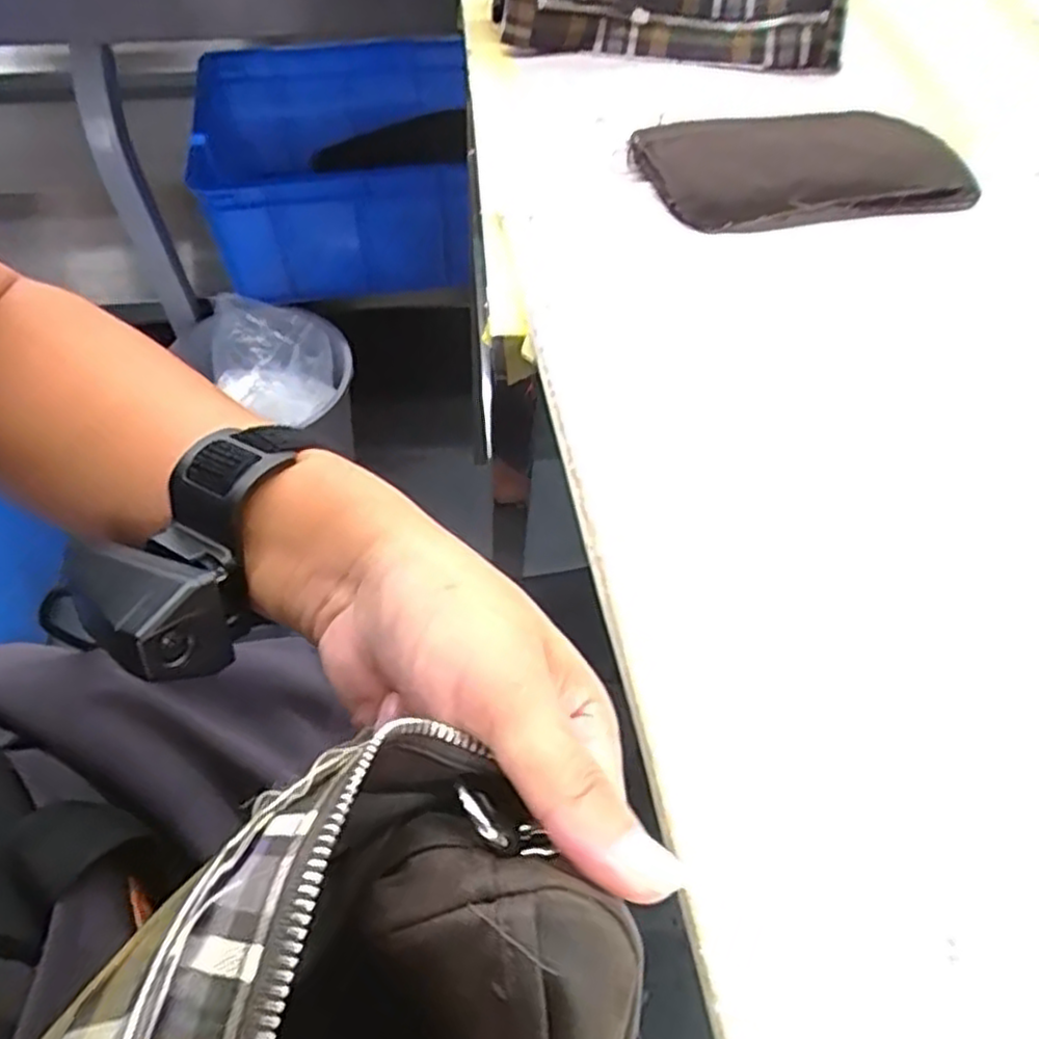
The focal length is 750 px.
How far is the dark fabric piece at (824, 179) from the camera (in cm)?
51.2
